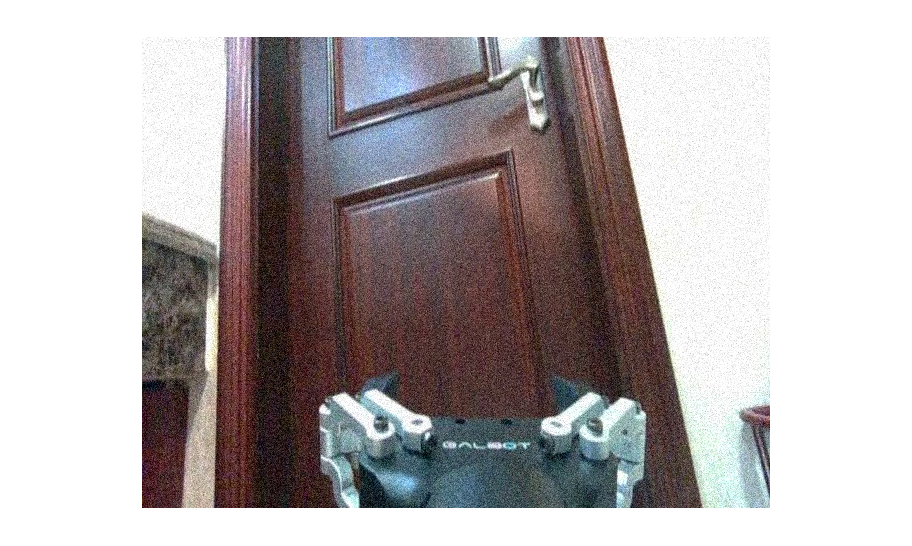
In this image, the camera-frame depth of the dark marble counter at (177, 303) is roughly 61.0 centimetres.
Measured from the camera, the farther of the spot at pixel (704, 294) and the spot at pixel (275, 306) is the spot at pixel (275, 306).
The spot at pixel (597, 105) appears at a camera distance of 60.6 centimetres.
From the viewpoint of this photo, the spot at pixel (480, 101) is 77.8 centimetres away.
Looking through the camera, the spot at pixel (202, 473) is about 64.1 centimetres away.
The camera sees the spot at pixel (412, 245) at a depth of 75.0 centimetres.
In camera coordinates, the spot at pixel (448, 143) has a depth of 77.3 centimetres.
